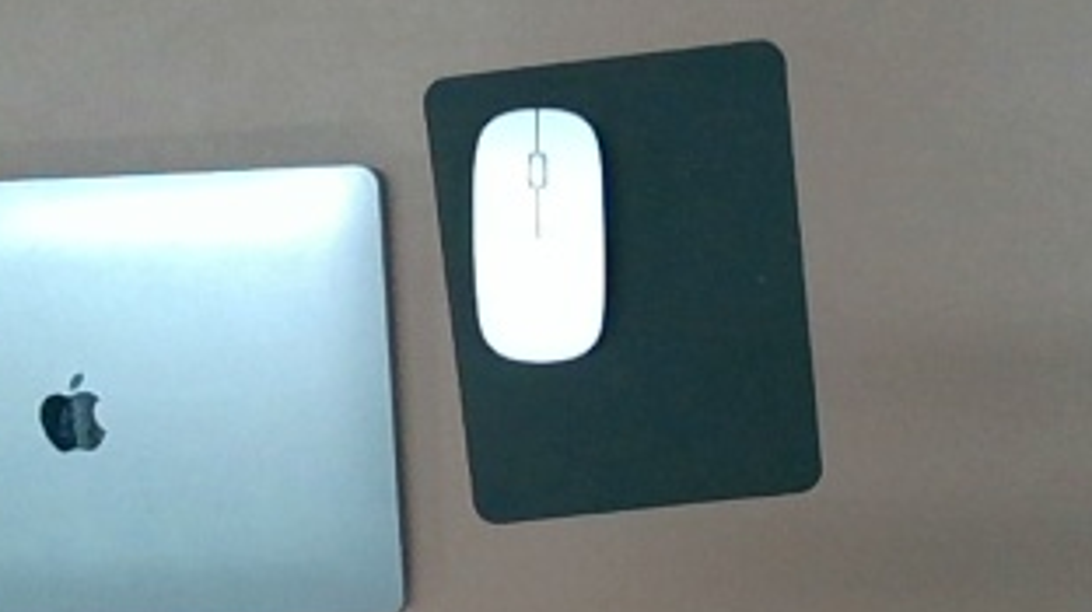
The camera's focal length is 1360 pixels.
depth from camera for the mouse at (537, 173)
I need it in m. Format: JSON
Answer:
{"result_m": 0.613}
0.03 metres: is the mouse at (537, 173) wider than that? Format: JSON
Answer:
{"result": true}
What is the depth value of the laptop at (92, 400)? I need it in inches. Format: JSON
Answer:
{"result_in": 25.0}
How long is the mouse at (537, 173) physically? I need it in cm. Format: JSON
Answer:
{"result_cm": 11.4}
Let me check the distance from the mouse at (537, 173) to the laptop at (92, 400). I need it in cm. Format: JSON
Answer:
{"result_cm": 23.4}
